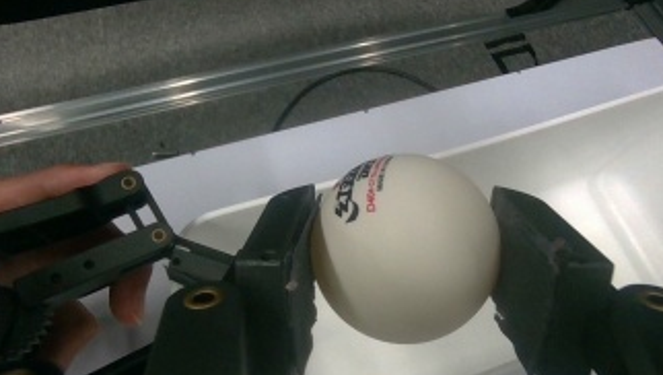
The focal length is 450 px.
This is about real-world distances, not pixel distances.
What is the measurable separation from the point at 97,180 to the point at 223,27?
123.7 cm

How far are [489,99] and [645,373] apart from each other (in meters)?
0.30

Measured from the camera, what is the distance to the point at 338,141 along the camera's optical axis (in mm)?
323

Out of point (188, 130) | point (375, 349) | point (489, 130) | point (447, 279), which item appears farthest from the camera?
point (188, 130)

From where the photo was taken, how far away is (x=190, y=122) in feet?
3.89

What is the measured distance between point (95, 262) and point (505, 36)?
1285mm

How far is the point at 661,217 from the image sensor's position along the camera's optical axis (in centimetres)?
26.3

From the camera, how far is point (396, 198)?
0.09 m

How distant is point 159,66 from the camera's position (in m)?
1.25

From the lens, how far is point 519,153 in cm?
22.4

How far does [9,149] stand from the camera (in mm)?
1176

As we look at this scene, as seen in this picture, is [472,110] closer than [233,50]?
Yes

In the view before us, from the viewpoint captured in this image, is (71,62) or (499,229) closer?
(499,229)

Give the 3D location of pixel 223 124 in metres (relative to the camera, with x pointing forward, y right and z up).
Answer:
(1.176, -0.276, 0.161)

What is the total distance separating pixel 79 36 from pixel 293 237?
58.49 inches

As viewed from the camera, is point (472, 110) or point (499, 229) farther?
point (472, 110)

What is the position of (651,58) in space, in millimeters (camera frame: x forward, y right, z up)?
(340, 253, 102)

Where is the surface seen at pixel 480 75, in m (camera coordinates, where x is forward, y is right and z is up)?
(1.181, 0.400, 0.300)

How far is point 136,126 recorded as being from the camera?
3.893 feet

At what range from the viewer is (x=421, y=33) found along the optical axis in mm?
1223

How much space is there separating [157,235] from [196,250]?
15 millimetres

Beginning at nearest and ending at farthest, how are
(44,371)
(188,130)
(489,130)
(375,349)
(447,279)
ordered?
(44,371) → (447,279) → (375,349) → (489,130) → (188,130)

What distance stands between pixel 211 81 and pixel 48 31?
529mm
